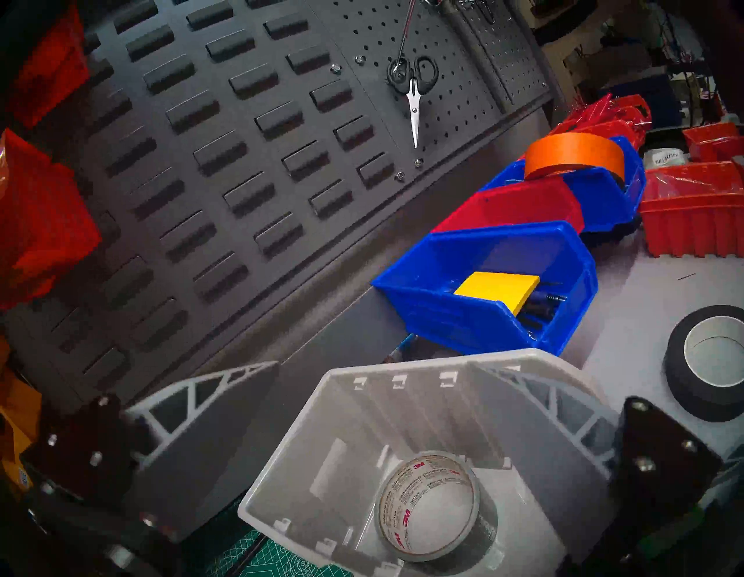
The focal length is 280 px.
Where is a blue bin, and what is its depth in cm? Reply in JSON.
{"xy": [432, 267], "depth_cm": 35.7}
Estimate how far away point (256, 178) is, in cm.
27.8
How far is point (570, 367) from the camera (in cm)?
16.7
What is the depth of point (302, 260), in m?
0.312
